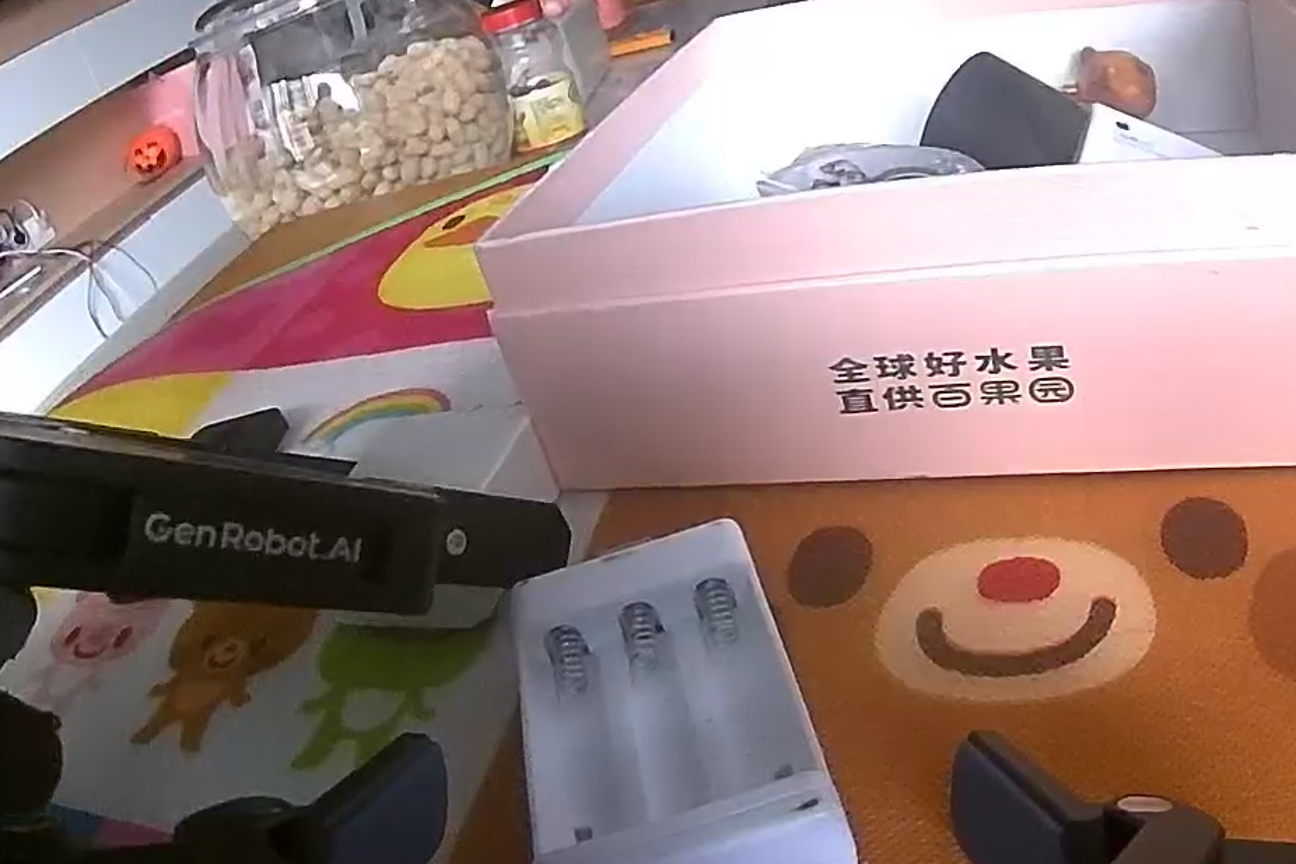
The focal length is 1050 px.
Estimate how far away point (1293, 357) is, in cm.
17.7
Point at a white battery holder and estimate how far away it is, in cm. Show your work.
Position in the image: (682, 738)
Edges: (526, 777), (800, 693)
Apparent size = sqrt((800 - 526)^2 + (777 - 693)^2) = 287 px
True size ≈ 4.3 cm
Distance = focal length * true size / apparent size = 1050 * 4.3 / 287 = 15.7 cm
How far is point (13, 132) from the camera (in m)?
1.91
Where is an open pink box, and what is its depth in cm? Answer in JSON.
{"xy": [962, 388], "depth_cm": 20.5}
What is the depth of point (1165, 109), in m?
0.32
